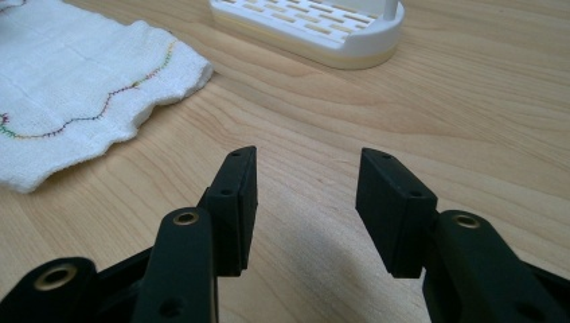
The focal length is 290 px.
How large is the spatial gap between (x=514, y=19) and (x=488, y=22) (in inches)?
0.74

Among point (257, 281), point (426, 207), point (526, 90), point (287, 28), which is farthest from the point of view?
point (287, 28)

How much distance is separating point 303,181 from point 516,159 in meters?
0.107

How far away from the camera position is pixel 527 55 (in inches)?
7.63

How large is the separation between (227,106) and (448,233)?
0.150 meters

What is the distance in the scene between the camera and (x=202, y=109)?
0.610ft

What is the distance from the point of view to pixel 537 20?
8.59 inches

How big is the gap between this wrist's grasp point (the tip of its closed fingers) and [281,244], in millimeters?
35

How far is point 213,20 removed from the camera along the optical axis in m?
0.256

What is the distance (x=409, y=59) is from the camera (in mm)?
201

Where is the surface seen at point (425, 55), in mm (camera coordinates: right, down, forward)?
(98, -73, 202)

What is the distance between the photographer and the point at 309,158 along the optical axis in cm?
15.5

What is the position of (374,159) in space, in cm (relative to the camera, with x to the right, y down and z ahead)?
(2.8, -0.1, 9.1)

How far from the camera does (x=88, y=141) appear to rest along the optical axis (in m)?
0.167

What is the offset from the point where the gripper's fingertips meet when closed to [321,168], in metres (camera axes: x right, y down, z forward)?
(0.010, -0.003, 0.038)

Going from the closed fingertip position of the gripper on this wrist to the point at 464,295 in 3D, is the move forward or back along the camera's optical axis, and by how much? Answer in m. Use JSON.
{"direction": "back", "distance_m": 0.060}

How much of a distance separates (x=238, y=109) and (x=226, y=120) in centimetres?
1.1

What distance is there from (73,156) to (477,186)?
21.0 centimetres

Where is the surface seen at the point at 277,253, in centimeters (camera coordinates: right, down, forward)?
(-0.3, 4.0, 12.6)

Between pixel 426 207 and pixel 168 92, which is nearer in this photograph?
pixel 426 207

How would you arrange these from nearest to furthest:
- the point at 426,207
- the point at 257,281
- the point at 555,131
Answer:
the point at 426,207 → the point at 257,281 → the point at 555,131

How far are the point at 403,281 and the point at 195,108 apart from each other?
0.151m

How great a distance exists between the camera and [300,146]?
16.1cm

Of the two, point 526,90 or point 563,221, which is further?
point 526,90

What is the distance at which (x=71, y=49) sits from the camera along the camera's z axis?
9.06 inches

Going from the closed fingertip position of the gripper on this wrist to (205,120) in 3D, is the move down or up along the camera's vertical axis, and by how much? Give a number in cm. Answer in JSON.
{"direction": "up", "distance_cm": 3.2}

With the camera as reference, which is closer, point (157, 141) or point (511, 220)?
point (511, 220)
